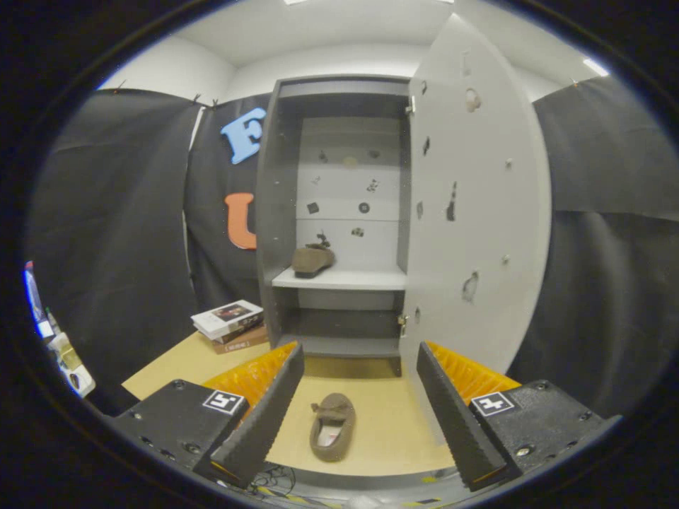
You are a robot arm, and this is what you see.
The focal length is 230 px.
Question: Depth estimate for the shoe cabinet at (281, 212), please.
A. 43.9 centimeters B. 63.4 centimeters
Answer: B

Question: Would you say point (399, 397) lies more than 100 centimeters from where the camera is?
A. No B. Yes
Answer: A

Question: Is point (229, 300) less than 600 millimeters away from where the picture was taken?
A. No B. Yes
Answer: A

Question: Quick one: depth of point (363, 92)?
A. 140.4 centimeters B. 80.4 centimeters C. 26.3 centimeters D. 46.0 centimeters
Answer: D

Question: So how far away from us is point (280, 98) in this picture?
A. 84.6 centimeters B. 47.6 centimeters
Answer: B

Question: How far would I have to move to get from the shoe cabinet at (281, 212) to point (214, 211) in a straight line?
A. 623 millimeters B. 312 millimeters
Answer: A

